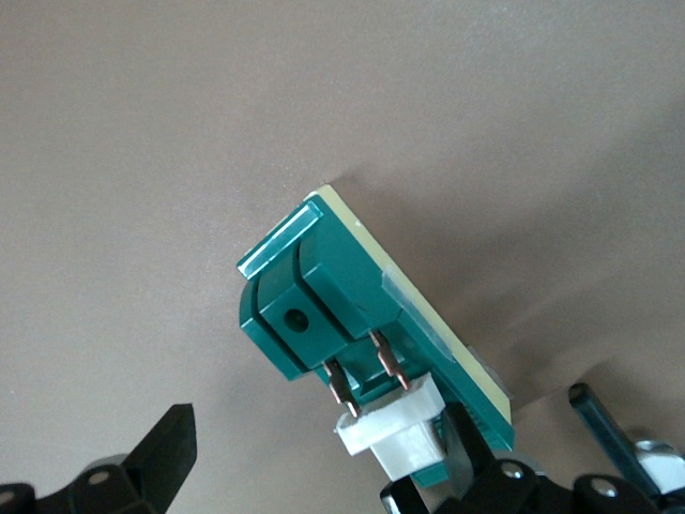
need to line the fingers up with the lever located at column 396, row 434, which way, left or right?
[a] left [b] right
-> b
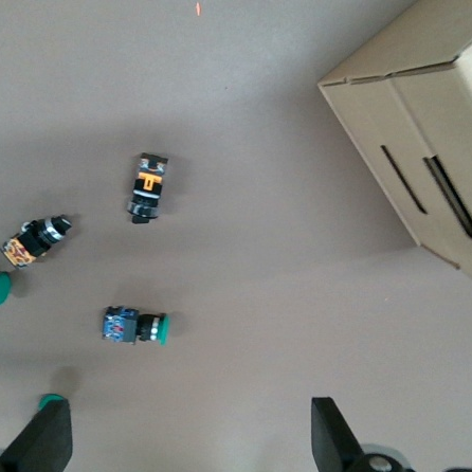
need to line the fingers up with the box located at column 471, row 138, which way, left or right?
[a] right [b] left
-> a
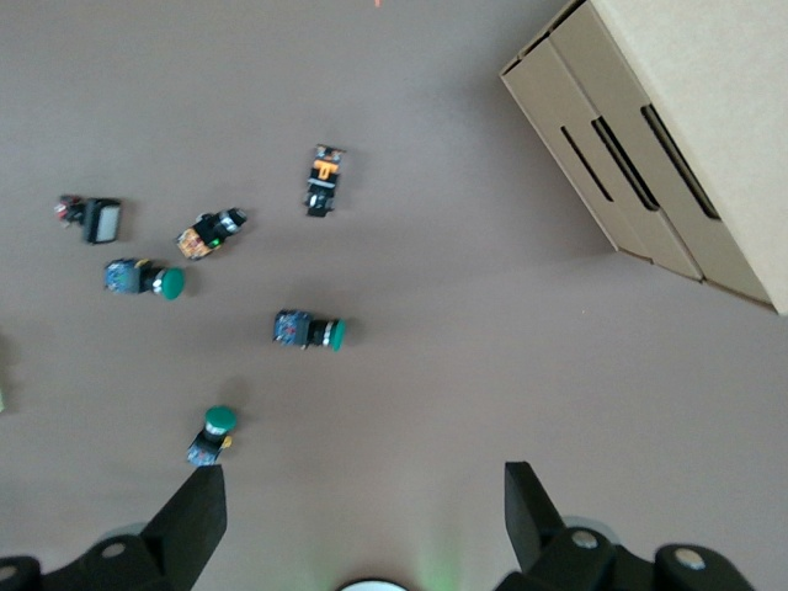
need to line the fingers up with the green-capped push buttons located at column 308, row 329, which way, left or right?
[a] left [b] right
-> a
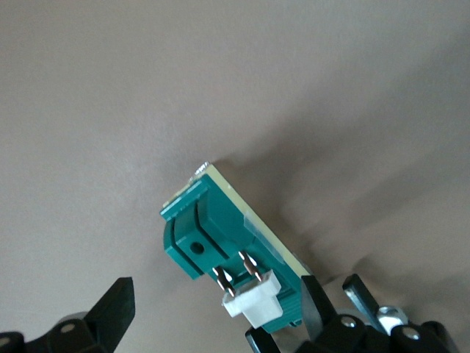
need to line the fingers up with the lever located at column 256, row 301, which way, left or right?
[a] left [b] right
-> b
